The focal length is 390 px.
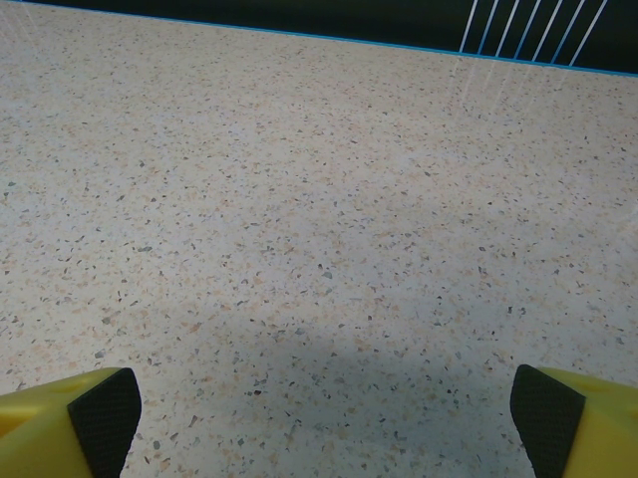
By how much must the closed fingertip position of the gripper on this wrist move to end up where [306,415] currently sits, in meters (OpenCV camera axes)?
(-0.007, 0.038, 0.070)

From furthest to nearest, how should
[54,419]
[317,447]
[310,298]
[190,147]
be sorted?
[190,147], [310,298], [317,447], [54,419]

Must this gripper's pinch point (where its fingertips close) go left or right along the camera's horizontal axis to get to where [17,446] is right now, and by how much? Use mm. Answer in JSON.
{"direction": "left", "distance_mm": 48}

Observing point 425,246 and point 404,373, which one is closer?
point 404,373

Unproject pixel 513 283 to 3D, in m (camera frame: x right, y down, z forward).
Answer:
(0.104, 0.022, 0.209)

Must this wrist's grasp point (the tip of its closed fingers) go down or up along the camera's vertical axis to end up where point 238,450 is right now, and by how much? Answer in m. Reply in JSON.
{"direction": "down", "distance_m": 0.048}

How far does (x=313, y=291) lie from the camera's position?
20.1 centimetres

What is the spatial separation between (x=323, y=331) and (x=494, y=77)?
295 millimetres

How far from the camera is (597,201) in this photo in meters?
0.25

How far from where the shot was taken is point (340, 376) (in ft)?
0.57

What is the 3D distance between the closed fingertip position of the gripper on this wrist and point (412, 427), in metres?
0.09

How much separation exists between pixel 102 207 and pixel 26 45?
9.73 inches

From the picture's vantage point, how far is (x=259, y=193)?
24.5cm

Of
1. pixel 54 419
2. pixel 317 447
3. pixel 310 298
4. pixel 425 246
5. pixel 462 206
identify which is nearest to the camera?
pixel 54 419

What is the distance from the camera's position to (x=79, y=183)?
0.24 metres

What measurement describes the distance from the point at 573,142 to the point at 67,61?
0.43 meters

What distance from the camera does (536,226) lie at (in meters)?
0.23

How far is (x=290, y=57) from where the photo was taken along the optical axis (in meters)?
0.36

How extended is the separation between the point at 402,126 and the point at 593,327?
0.18 m

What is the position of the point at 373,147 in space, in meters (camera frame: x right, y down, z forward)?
(0.038, -0.068, 0.278)

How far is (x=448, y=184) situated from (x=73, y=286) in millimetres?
226

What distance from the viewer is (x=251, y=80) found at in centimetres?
33.0

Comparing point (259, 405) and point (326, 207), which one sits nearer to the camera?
point (259, 405)

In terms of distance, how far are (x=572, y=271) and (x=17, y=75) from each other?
0.44 meters

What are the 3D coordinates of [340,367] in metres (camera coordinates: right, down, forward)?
(0.009, 0.057, 0.176)

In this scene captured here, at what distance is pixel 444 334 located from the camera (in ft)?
0.62

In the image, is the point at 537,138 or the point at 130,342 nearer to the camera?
the point at 130,342
